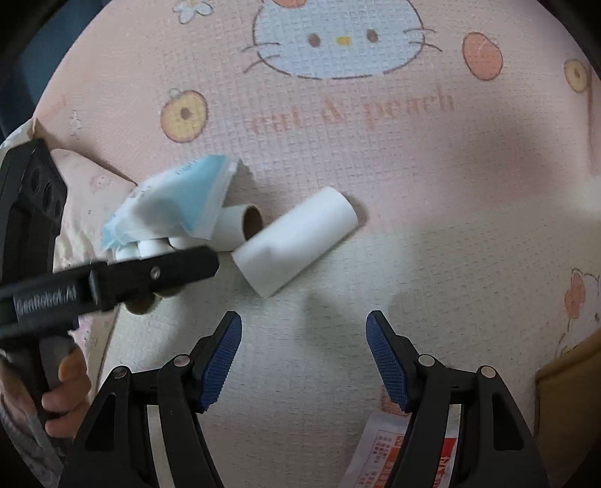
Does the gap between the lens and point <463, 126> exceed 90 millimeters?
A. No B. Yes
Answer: B. Yes
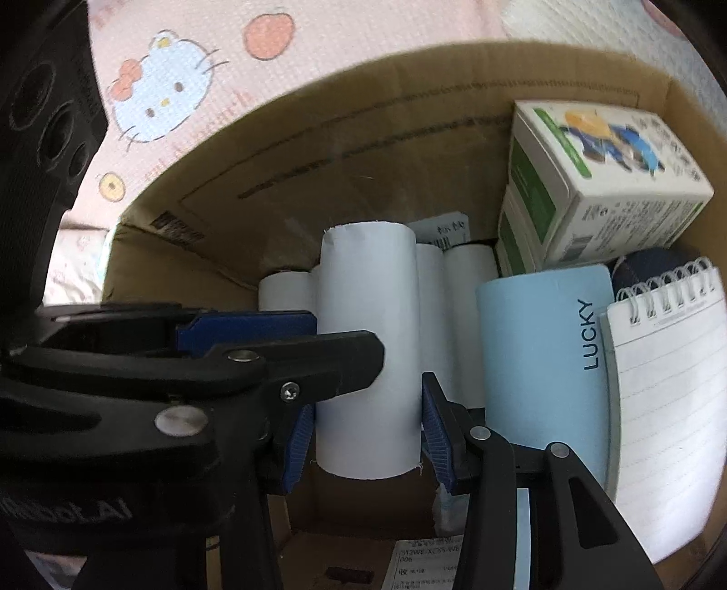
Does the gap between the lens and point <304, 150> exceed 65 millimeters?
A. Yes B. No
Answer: A. Yes
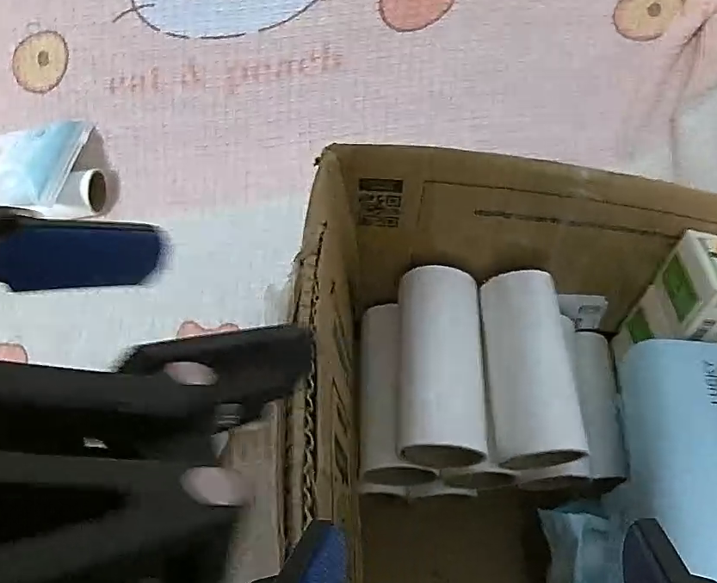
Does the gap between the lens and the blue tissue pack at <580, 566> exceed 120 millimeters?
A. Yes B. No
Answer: A. Yes
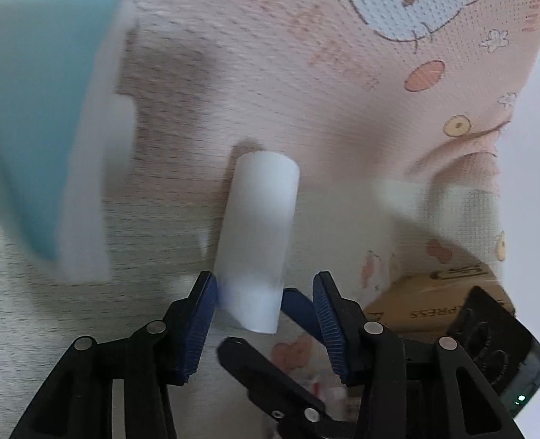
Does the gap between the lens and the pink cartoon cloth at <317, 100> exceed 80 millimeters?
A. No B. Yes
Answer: B. Yes
